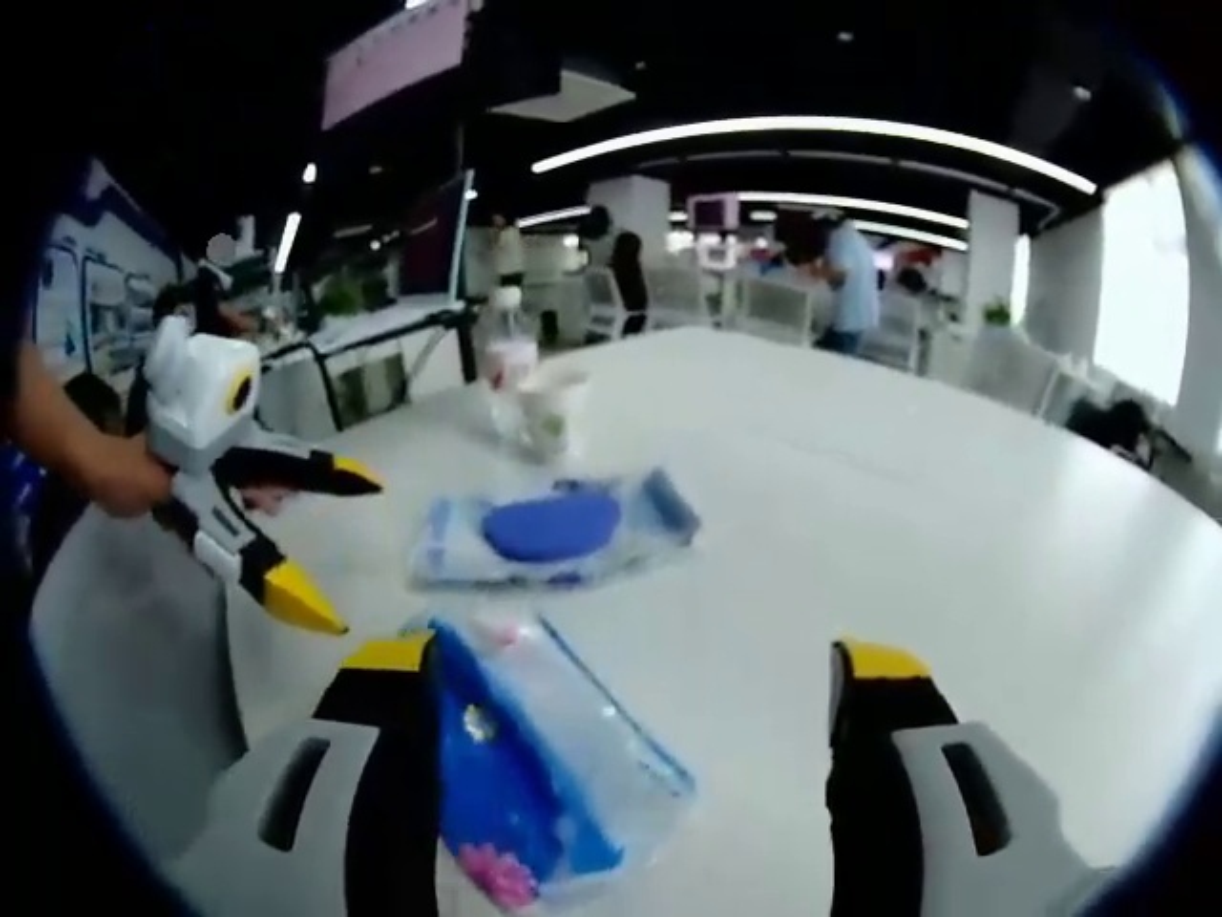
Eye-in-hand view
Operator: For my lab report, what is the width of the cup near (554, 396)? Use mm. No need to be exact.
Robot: 61mm
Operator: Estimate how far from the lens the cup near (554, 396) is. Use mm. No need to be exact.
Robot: 377mm
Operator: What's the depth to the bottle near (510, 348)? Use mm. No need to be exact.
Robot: 418mm
